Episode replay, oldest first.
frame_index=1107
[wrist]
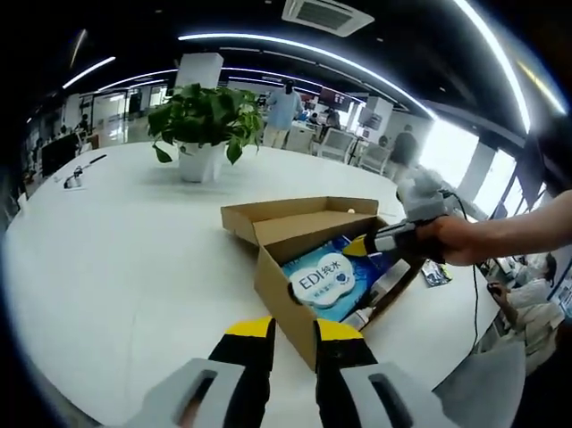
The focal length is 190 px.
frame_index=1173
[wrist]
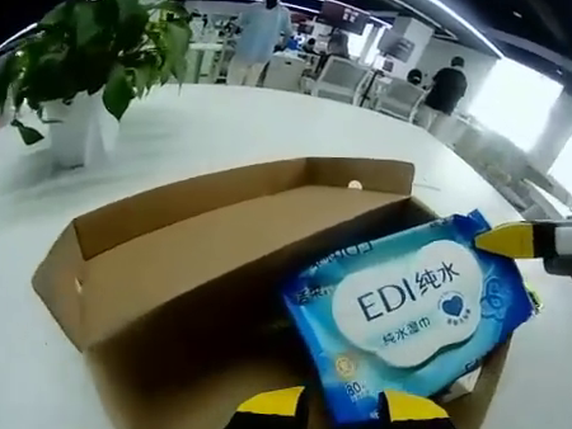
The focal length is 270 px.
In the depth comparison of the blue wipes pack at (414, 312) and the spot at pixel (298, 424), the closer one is the spot at pixel (298, 424).
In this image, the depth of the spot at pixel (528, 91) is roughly two hundred seventy-two centimetres.
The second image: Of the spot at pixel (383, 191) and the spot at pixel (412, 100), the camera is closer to the spot at pixel (383, 191).
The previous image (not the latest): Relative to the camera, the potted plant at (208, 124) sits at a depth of thirty-six centimetres.
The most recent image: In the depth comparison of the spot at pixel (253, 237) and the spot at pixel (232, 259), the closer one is the spot at pixel (232, 259).
